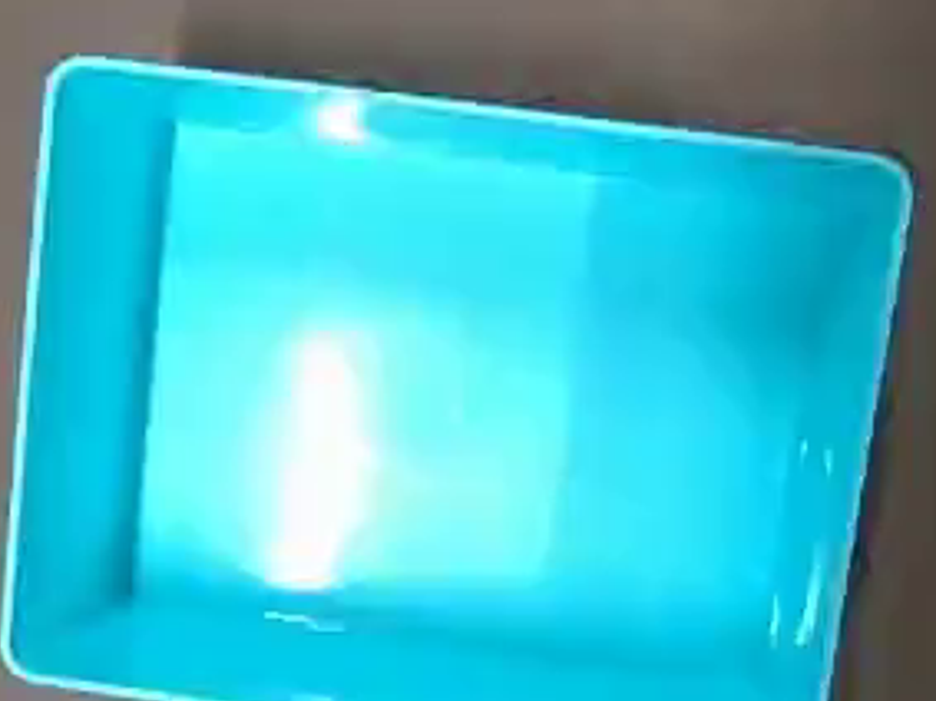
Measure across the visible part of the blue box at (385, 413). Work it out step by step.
Actual span ~ 32.5 cm
Edges: (22, 366), (869, 477)
Span in pixels = sqrt((869 - 22)**2 + (477 - 366)**2) = 854 px
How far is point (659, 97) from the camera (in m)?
0.558
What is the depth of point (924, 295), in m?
0.564
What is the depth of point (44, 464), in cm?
50.5
